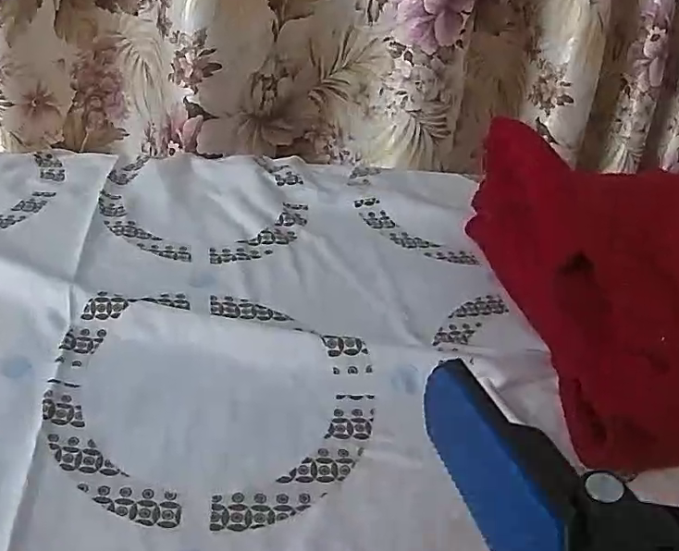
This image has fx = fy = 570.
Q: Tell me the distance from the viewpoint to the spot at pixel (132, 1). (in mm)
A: The camera is 552 mm from the spot at pixel (132, 1).
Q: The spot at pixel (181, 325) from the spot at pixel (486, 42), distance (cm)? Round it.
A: Roughly 55 cm in a straight line.
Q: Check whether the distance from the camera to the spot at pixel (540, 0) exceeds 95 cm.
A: No
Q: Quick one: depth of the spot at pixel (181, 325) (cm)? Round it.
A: It's roughly 30 cm from the lens.
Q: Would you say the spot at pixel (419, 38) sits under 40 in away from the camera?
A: Yes
